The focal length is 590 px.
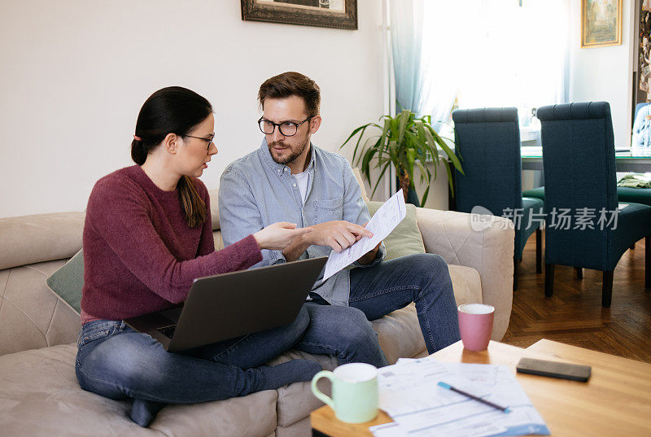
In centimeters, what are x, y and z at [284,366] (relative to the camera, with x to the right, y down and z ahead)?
(-10, 37, 147)

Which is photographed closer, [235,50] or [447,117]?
[235,50]

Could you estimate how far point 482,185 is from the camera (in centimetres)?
324

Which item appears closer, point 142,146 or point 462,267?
point 142,146

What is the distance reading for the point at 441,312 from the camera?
1.73 meters

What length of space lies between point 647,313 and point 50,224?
262 centimetres

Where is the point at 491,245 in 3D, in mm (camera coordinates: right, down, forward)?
(640, 103, 2262)

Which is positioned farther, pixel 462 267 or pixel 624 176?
pixel 624 176

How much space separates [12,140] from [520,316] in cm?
230

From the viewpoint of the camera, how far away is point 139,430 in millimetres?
1237

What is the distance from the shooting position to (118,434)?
47.9 inches

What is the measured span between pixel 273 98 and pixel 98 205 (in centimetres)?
64

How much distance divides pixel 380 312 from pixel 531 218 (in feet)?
5.83

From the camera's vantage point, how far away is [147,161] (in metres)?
1.49

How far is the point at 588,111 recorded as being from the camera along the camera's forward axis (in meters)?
2.74

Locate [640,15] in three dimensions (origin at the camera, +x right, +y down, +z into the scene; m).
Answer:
(2.85, -1.83, 5.32)

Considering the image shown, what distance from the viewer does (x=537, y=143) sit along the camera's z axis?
16.7 ft

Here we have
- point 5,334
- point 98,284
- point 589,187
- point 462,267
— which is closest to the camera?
point 98,284

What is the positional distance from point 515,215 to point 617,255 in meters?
0.54

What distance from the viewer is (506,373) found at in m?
1.14

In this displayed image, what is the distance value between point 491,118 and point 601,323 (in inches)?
45.5

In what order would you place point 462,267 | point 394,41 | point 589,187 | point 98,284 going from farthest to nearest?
point 394,41
point 589,187
point 462,267
point 98,284

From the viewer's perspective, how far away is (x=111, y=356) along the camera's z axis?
1.29 metres
